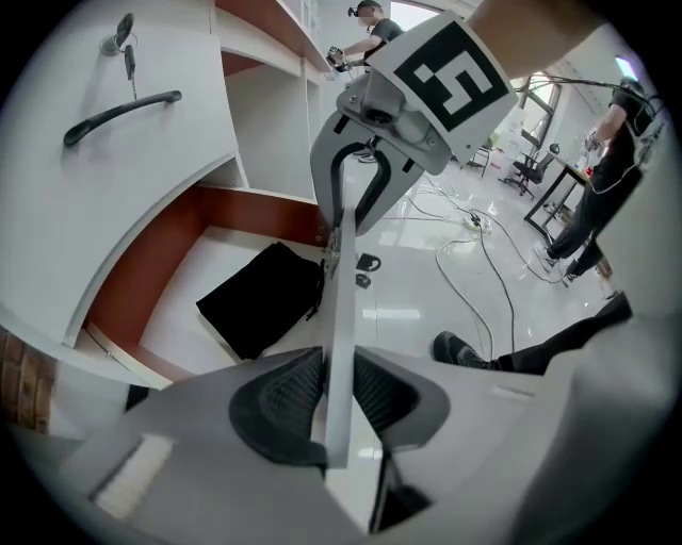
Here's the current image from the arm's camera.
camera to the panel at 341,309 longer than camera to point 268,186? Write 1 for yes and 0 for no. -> 0
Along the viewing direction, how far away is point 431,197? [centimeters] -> Point 431,197 sits about 102.5 cm away.
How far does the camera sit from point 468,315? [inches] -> It's about 19.1 in away.
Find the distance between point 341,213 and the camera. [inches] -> Its depth is about 6.4 in.
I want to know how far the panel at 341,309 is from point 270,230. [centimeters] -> Estimated: 24.1 cm.
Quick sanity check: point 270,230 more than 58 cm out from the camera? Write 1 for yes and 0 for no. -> 0
